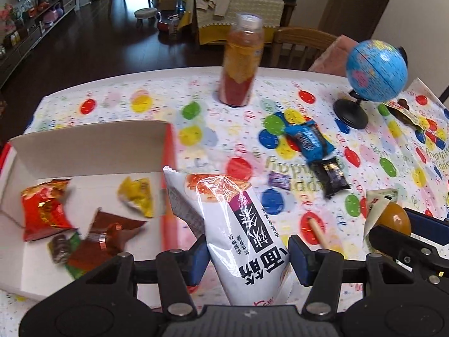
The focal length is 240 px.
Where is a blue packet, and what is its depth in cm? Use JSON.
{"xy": [314, 147], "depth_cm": 40.1}
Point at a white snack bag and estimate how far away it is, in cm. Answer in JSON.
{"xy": [249, 255], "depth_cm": 13.5}
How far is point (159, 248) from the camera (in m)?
0.293
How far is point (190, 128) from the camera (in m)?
0.408
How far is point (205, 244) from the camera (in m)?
0.131
